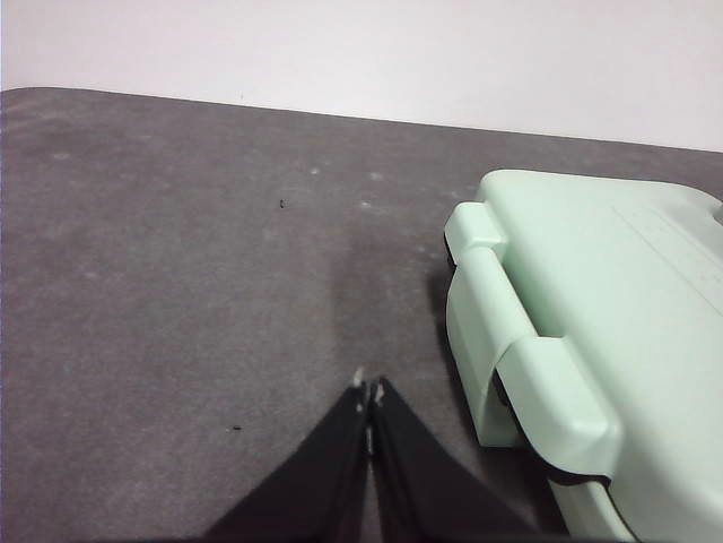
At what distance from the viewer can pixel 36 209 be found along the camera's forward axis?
0.391m

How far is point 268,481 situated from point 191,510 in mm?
160

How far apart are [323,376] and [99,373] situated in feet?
0.379

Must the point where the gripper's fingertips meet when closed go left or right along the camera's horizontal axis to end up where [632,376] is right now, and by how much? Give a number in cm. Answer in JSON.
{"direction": "right", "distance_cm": 9.4}

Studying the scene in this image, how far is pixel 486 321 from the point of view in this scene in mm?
242

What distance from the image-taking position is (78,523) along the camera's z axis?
0.665 ft

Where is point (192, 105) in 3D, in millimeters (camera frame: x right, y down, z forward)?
(-222, -208, 645)

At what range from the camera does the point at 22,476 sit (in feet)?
0.707

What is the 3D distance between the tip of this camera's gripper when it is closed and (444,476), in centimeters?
4.6

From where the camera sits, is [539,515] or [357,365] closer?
[539,515]

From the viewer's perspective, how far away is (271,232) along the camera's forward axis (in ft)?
1.339

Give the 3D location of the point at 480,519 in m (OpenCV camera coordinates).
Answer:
(0.015, 0.033, 0.069)

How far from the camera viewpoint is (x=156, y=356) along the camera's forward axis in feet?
0.922

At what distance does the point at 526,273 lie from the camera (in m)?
0.253

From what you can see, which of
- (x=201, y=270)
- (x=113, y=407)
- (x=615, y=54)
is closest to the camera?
(x=113, y=407)

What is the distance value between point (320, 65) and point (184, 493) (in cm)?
55.3

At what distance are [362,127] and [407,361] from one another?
0.437m

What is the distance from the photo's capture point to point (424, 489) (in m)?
0.076

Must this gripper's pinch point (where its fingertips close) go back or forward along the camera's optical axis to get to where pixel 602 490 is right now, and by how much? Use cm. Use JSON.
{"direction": "forward", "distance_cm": 5.8}

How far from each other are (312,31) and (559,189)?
426 millimetres

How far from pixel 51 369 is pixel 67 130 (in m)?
0.356

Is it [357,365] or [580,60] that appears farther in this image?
[580,60]

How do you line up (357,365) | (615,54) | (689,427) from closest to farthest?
(689,427) < (357,365) < (615,54)

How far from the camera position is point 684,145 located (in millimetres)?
746

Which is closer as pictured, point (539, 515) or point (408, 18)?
point (539, 515)

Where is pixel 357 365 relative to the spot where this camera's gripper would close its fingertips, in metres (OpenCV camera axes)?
(-0.008, 0.024, 0.172)

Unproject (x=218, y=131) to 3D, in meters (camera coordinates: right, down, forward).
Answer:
(-0.171, -0.159, 0.581)
